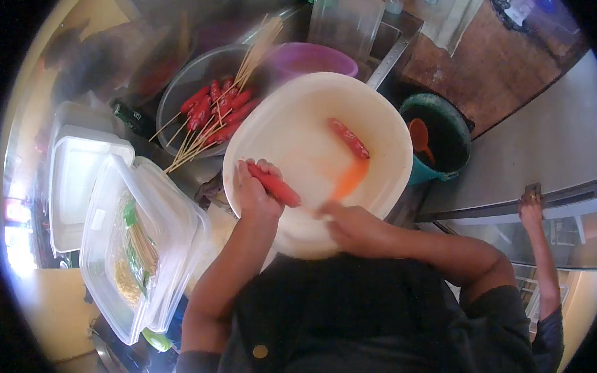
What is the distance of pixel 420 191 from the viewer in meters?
1.167

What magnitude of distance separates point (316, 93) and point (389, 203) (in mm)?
261

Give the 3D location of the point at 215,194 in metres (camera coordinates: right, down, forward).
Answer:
(-0.198, 0.019, 0.457)

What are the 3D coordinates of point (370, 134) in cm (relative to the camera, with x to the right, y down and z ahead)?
(15.6, -11.3, 41.4)

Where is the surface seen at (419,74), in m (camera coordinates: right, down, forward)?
(0.617, -0.585, 0.806)

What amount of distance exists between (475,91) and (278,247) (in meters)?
1.108

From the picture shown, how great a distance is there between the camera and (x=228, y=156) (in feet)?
1.172

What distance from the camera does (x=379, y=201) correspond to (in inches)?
14.07

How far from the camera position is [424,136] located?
3.100ft

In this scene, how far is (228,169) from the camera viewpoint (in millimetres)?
355

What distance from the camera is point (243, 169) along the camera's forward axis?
0.343 m

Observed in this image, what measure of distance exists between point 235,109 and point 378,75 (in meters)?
0.396

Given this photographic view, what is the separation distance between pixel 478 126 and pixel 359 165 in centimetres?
98.0

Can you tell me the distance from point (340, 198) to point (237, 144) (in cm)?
24.2

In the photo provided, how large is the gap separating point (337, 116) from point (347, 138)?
5.5cm

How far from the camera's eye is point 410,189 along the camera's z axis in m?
1.190

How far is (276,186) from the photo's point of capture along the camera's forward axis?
0.324 meters

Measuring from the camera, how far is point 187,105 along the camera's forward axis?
451mm
